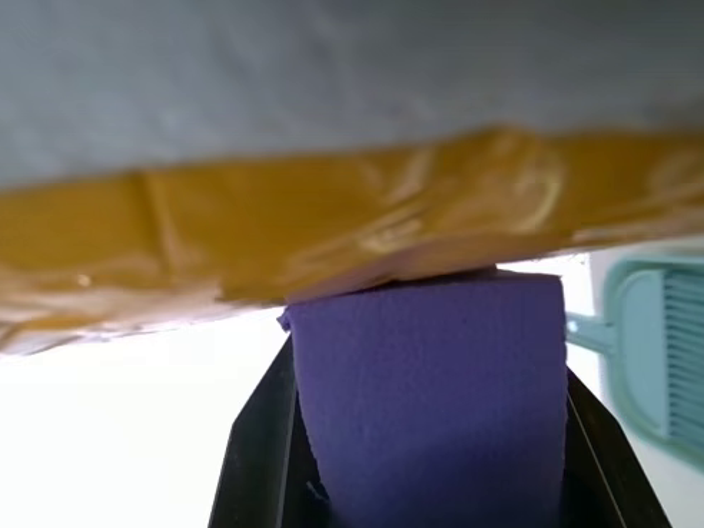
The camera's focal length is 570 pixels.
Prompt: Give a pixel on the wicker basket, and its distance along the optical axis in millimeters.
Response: I can't tell, because I don't see any wicker basket.

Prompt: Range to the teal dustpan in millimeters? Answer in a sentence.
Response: It's about 363 millimetres away.

